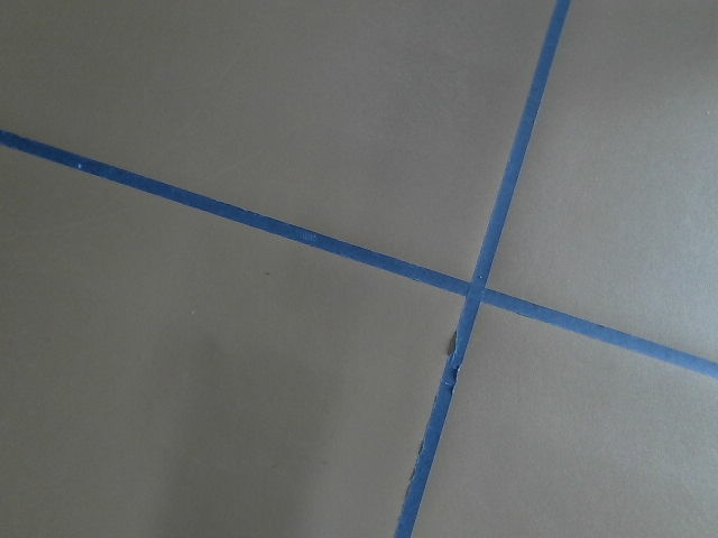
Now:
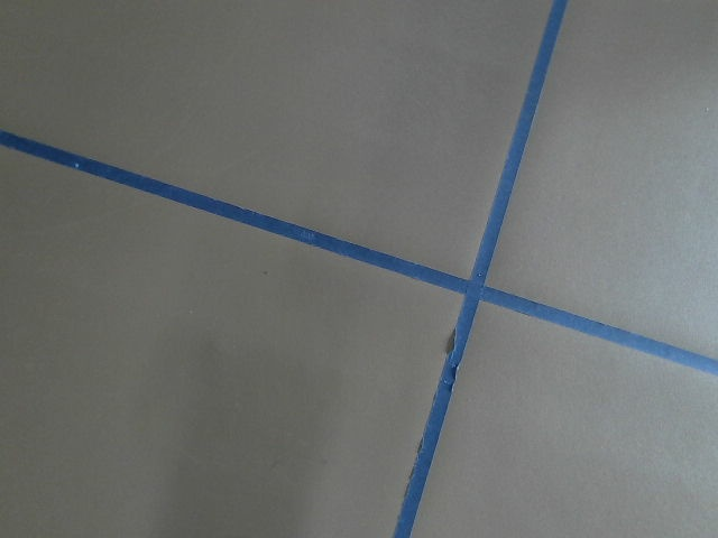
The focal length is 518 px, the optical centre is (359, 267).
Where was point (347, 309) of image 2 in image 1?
[348, 311]
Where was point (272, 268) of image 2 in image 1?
[273, 269]
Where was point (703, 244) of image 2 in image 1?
[704, 247]
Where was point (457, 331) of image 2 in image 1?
[458, 332]
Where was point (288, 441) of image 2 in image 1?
[289, 442]
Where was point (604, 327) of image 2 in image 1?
[604, 330]
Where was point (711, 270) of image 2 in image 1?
[711, 273]
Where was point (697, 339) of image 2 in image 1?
[697, 341]
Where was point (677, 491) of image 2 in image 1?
[676, 493]
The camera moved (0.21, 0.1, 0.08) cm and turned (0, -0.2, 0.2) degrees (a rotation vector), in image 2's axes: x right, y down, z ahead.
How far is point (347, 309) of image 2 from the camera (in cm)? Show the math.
In image 1: (348, 311)
Lens distortion: small
Corrected for the turn = (348, 311) rotated by (0, 0.2, -0.2) degrees = (350, 311)
Shift in x = 350 − 347 = 3 px, too small to triangulate
Depth by eye ≈ 35.7 cm
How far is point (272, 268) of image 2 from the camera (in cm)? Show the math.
In image 1: (273, 269)
Lens distortion: small
Corrected for the turn = (273, 269) rotated by (0, 0.2, -0.2) degrees = (275, 269)
Shift in x = 275 − 272 = 3 px, too small to triangulate
Depth by eye ≈ 35.8 cm
